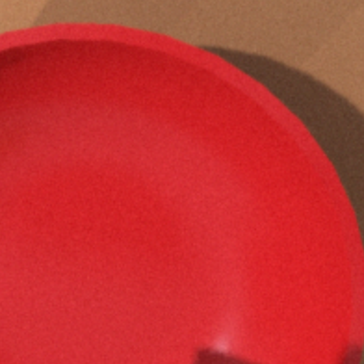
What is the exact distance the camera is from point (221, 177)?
167 mm

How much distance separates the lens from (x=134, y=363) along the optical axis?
17.8 cm

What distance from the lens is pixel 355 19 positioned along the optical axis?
6.76 inches

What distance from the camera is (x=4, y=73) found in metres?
0.15

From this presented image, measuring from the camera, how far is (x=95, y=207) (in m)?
0.17

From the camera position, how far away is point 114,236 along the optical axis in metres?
0.17
